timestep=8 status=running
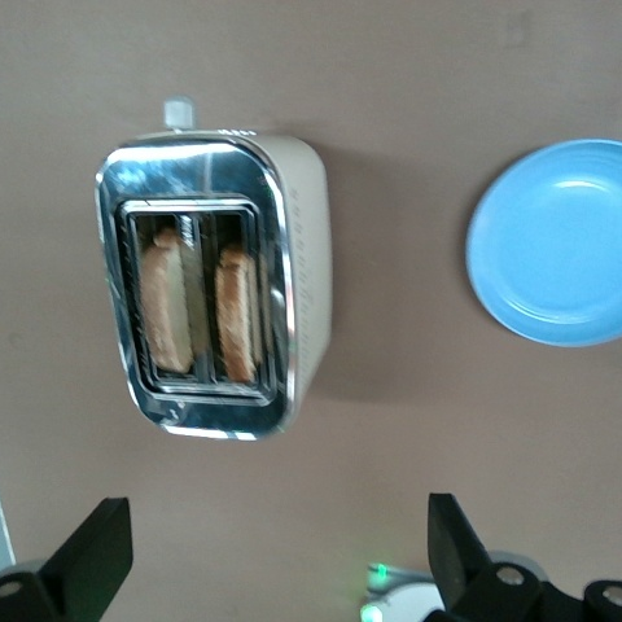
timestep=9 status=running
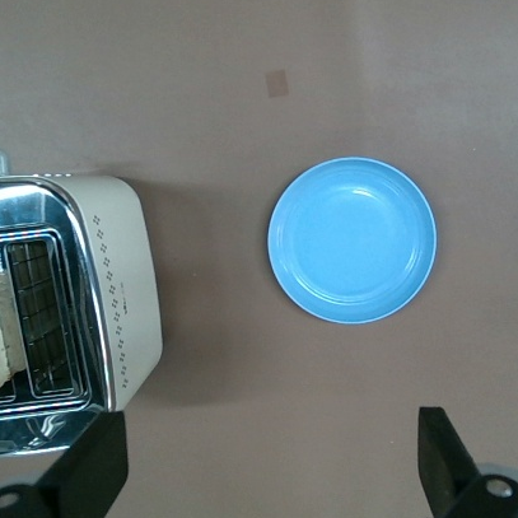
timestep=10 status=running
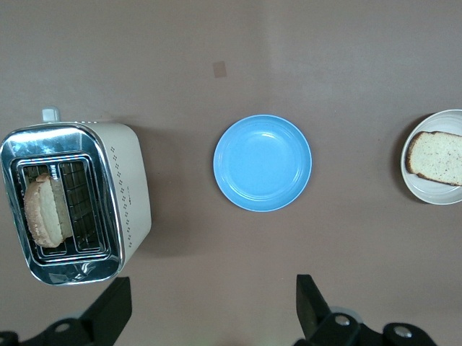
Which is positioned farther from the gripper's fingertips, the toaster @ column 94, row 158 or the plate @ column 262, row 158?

The plate.

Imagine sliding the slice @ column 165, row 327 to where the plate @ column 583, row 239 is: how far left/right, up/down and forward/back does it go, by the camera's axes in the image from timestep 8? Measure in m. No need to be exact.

Right by 0.37 m; up by 0.08 m; forward by 0.13 m.

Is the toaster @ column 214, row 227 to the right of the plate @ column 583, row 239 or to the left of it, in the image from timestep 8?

Left.

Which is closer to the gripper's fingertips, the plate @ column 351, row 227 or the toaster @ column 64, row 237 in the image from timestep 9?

The toaster.

